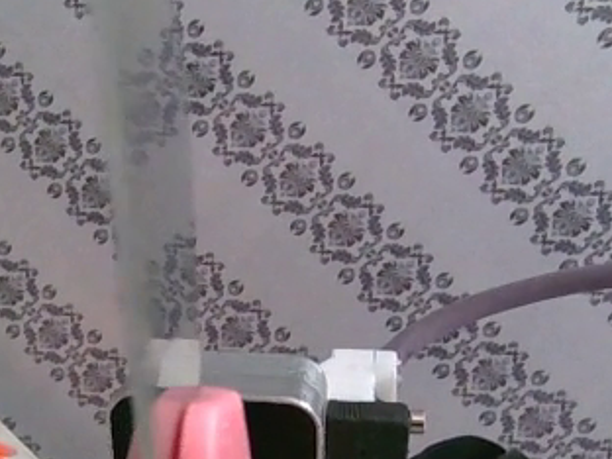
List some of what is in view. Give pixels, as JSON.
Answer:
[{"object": "blade", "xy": [148, 193]}]

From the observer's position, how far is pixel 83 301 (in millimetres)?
701

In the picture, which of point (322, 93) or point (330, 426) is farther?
point (322, 93)

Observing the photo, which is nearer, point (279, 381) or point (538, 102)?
point (279, 381)

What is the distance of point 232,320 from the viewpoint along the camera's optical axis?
696 millimetres

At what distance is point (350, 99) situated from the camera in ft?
2.167

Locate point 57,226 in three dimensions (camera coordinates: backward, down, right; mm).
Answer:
(-692, -4, -228)

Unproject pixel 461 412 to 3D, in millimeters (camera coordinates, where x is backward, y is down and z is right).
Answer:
(-701, 164, 137)

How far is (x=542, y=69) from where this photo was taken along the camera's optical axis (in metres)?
0.650

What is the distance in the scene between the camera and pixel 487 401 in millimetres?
698

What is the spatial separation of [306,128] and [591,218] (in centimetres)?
24.0

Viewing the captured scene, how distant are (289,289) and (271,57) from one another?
0.197 meters

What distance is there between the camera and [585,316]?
0.680 metres

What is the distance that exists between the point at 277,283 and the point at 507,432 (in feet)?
0.794

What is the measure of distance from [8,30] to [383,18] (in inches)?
12.56

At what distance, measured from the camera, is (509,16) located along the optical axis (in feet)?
2.115

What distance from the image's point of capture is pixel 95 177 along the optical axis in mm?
685
